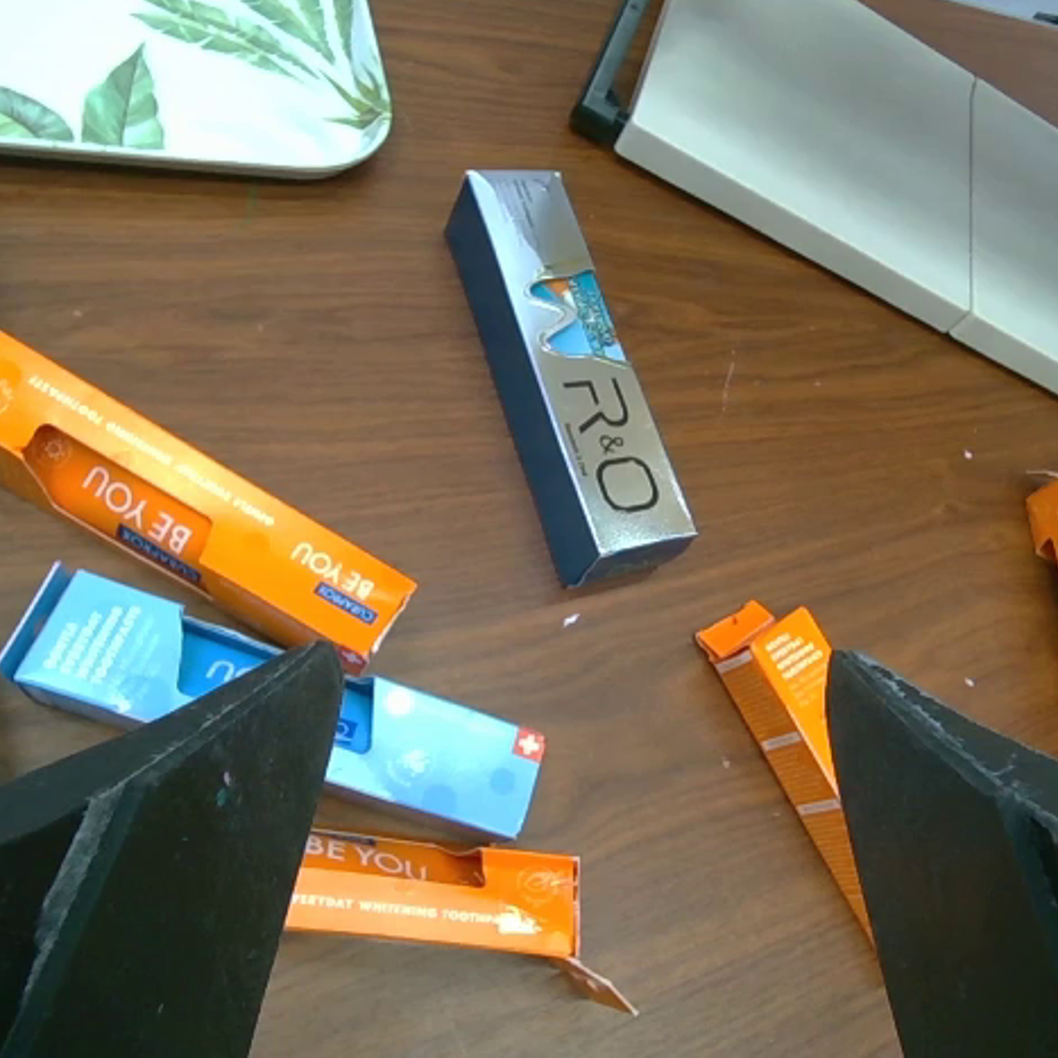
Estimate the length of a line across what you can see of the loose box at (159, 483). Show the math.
Real size ≈ 4.2 cm
Edge pixels: (122, 545), (184, 442)
Size in the image = √((184 - 122)² + (545 - 442)²) = 120 px
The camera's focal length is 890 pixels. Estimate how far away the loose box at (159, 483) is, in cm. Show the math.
Depth = focal length · real size / size in the image = 890 · 4.2 / 120 = 31.1 cm
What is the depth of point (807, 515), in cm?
44.4
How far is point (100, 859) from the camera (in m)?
0.078
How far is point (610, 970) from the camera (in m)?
0.318
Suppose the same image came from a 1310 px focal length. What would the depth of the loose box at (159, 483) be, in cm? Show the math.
Depth = focal length · real size / size in the image = 1310 · 4.2 / 120 = 45.9 cm
